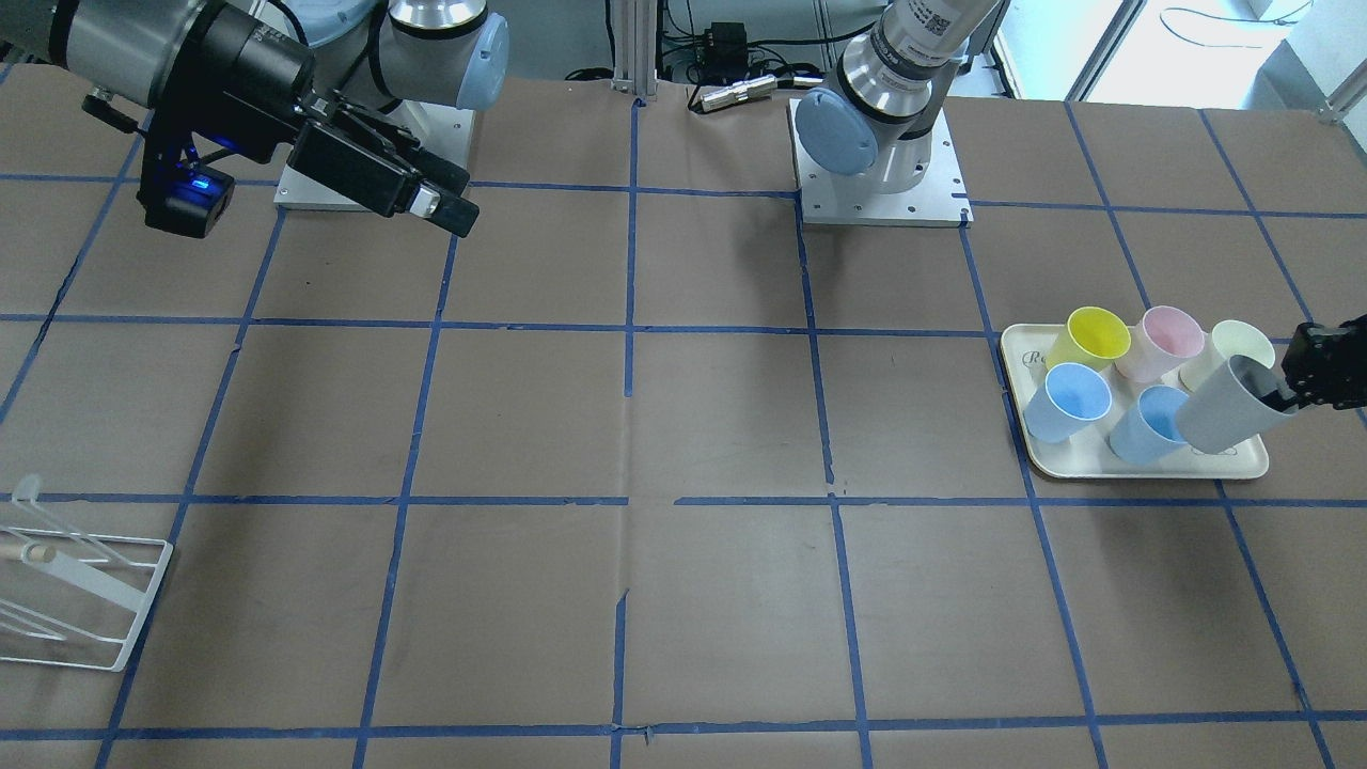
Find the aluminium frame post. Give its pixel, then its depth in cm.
(635, 72), 116.0 cm
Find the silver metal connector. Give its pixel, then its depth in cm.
(742, 90), 118.4 cm
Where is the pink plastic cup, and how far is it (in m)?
(1147, 358), 0.911 m
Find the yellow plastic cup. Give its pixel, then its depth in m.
(1093, 336), 0.944 m
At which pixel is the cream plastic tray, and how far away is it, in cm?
(1097, 392), 86.8 cm
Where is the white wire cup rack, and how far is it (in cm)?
(68, 597), 76.9 cm
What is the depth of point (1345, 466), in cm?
91.6
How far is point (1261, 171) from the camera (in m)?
1.168
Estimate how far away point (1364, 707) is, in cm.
77.1
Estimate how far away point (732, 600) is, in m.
0.802
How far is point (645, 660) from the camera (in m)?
0.765
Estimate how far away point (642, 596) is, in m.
0.798
